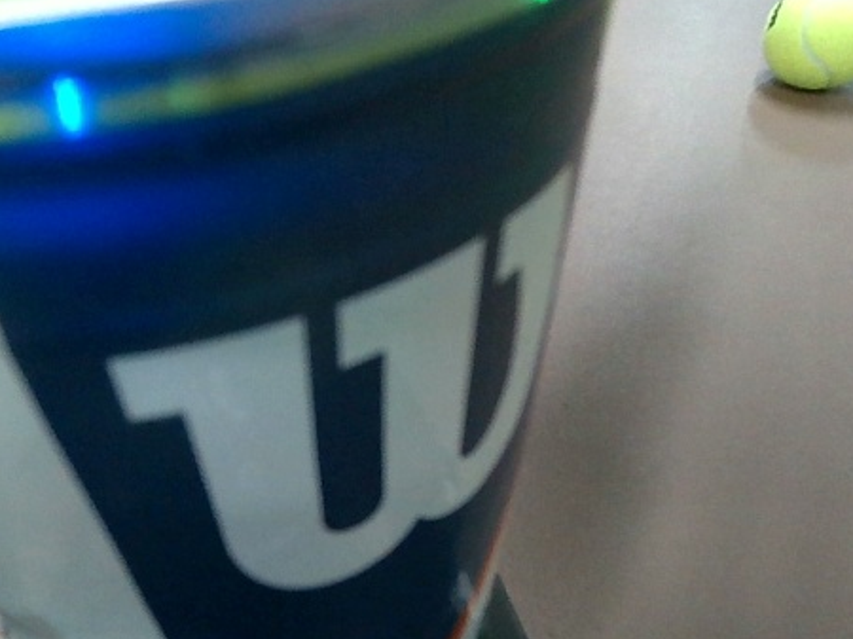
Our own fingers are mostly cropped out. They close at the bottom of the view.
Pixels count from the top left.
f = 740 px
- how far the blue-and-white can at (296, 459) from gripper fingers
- The blue-and-white can at (296, 459) is 0.111 m away.
